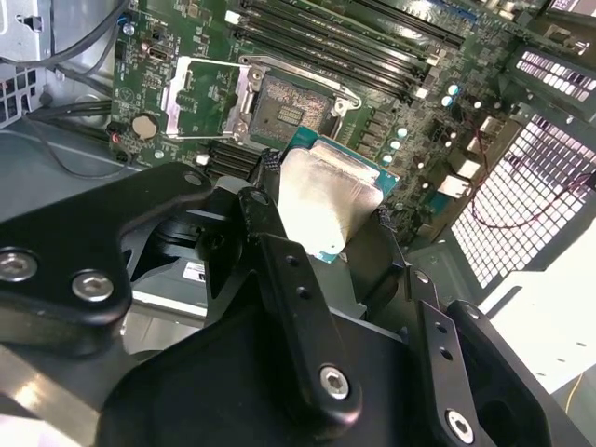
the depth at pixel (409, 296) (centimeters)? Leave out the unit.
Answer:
10.6
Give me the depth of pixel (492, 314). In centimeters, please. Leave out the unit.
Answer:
24.7
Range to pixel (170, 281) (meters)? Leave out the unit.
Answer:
0.245
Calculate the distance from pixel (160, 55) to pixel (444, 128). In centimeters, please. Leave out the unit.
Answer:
23.1
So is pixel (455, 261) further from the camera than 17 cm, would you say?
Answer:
Yes
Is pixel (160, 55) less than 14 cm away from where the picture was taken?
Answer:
No
